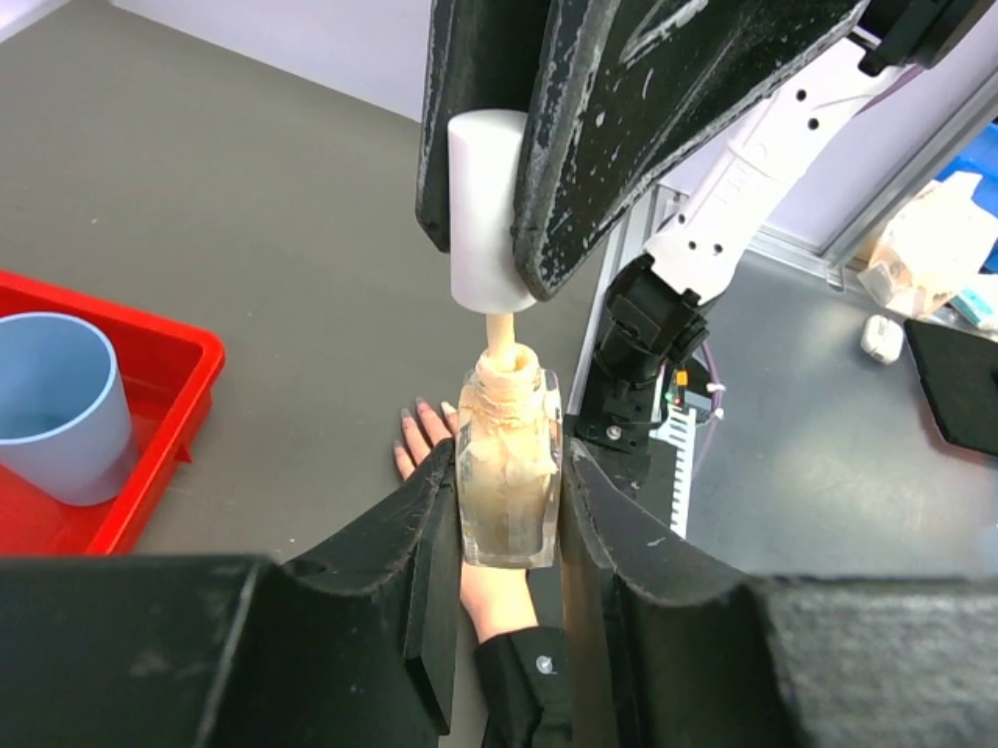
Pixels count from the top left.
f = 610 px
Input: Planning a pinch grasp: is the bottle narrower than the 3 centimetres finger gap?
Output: yes
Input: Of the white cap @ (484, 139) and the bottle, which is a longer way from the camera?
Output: bottle
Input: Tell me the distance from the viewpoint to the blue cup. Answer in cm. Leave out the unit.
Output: 33.9
